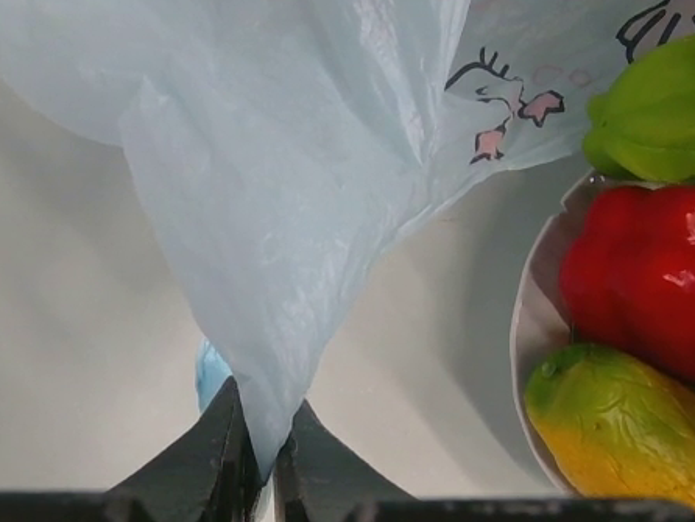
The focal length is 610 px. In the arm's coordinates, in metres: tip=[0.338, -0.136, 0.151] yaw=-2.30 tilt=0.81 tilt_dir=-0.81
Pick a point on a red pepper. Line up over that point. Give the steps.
Red pepper: at (659, 270)
Where the gripper would land: (236, 332)
Gap right in the image: about 0.145 m
Gap up in the image: about 0.029 m
Image right, in the arm's axes = (cos(yaw), sin(yaw)) = (cos(-2.30), sin(-2.30)) = (-0.666, -0.746)
Image up, in the arm's axes = (-sin(yaw), cos(yaw)) = (0.746, -0.666)
Move = gap right * image right + gap up * image up = 0.145 * (-0.666, -0.746) + 0.029 * (0.746, -0.666) = (-0.075, -0.127) m
New position = tip + move = (0.338, -0.136) + (-0.075, -0.127) = (0.263, -0.263) m
Length of the move = sqrt((-0.075)^2 + (-0.127)^2) = 0.147 m
Lined up already (within 0.02 m)? 0.147 >= 0.02, so no
